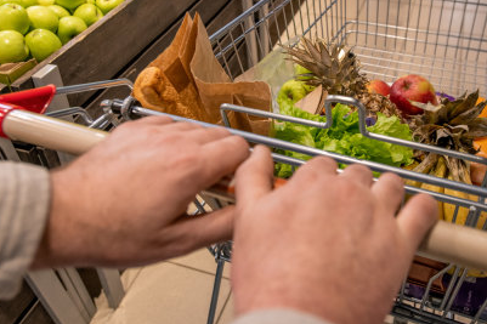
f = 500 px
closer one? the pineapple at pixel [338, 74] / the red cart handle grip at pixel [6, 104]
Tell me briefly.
The red cart handle grip is closest.
